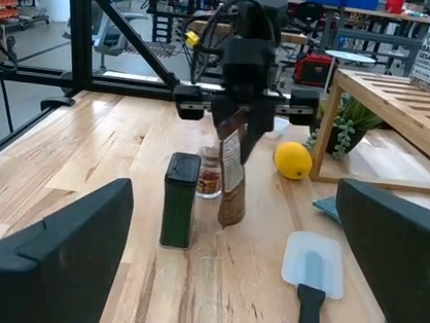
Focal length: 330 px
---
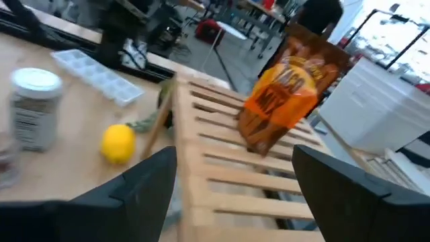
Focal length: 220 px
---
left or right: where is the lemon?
left
